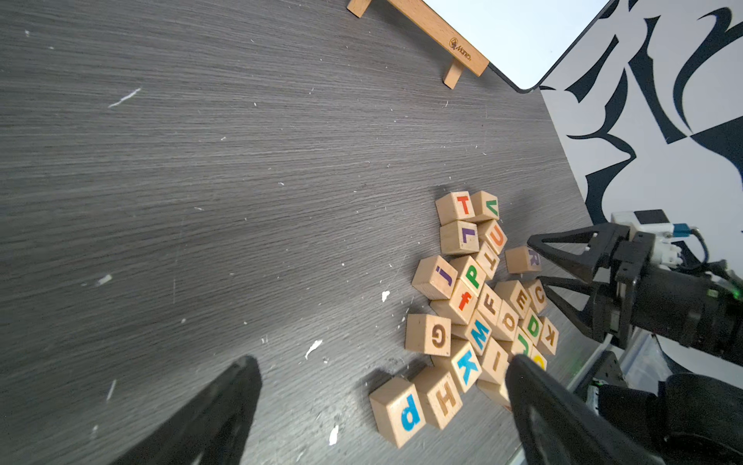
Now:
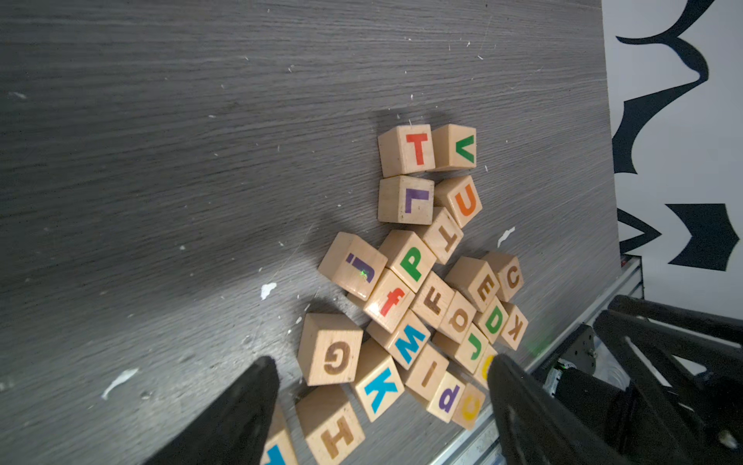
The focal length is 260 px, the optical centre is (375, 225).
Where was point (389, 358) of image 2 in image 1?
[468, 343]
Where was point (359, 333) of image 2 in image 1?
[449, 320]
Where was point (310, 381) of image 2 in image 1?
[425, 351]
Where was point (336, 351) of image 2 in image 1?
[437, 331]
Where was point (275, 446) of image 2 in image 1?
[410, 396]
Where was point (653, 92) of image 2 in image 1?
[603, 168]
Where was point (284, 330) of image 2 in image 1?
[396, 325]
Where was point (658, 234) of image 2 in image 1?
hidden
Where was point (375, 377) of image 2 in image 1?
[462, 356]
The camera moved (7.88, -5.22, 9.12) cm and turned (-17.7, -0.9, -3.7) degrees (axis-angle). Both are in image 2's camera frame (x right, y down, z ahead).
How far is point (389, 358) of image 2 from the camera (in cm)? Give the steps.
In image 1: (468, 343)
Lens distortion: small, but non-square pixels can throw off triangulation
Depth ≈ 17.3 cm
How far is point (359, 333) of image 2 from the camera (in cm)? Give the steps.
In image 1: (449, 320)
Lens distortion: small
Corrected for the turn = (449, 320) rotated by (17.7, 0.9, 3.7) degrees = (445, 240)
Parallax in y = 240 − 333 = -93 px
Pixels from centre = 240 − 225 = 15 px
Depth = (focal length × move down − pixels from centre × move ahead) / parallax = (260 × (-5.22) − 15 × 9.12) / (-93) = (-1357.2 − 136.8) / (-93) = -1494 / (-93) = 16.1 cm
